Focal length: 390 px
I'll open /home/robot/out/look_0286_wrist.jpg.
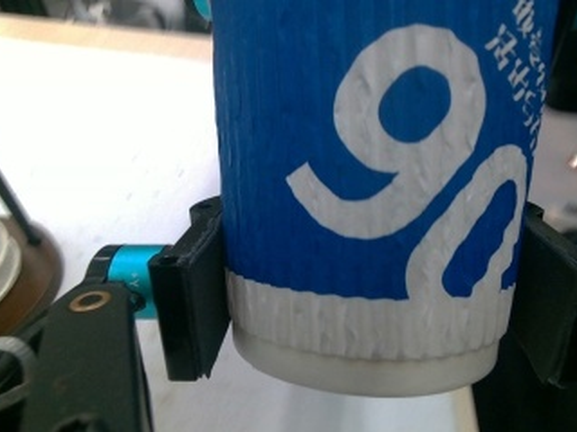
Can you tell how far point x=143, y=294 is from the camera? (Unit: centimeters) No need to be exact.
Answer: 8 cm.
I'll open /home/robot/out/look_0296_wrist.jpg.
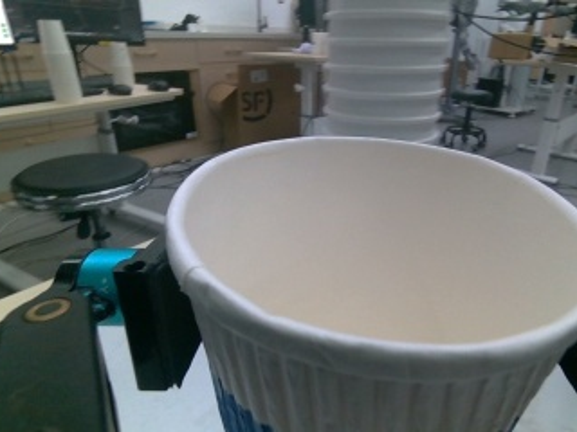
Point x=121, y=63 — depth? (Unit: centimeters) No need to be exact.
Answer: 154 cm.
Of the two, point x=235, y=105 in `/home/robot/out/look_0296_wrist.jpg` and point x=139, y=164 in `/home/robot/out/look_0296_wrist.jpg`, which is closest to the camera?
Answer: Point x=139, y=164 in `/home/robot/out/look_0296_wrist.jpg`.
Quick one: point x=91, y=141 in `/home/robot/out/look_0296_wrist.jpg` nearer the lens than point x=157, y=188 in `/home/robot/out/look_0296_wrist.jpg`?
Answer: Yes.
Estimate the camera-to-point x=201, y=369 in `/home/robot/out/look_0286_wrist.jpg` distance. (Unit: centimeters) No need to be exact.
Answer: 8 cm.
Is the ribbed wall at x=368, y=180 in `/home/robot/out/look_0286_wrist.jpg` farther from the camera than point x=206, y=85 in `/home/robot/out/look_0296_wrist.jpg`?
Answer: No.
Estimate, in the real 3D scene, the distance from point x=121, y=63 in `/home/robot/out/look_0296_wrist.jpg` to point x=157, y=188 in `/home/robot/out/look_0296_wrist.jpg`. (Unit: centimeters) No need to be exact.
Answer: 97 cm.
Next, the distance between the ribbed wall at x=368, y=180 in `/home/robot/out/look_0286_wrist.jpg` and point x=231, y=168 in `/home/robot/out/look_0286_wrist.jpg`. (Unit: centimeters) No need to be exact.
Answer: 3 cm.
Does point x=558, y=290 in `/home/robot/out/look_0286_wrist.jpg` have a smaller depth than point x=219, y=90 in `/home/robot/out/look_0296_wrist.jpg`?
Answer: Yes.
